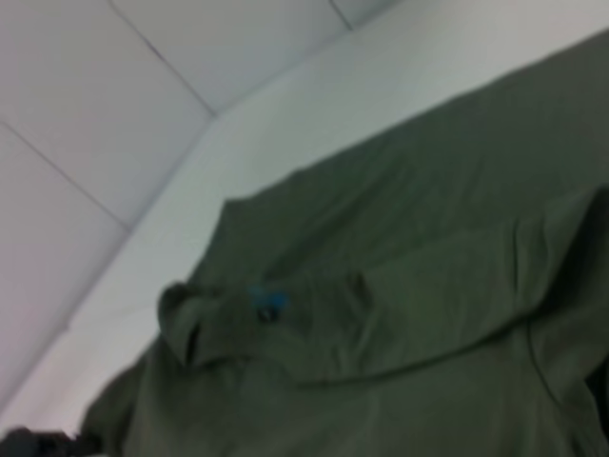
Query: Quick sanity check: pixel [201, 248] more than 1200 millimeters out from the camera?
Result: no
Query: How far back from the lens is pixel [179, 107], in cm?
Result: 124.7 centimeters
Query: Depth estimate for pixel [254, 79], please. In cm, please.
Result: 118.0 centimeters
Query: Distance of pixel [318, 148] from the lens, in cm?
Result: 78.8 centimeters
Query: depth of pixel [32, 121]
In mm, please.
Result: 1013 millimeters
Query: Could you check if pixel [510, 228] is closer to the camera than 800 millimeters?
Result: yes
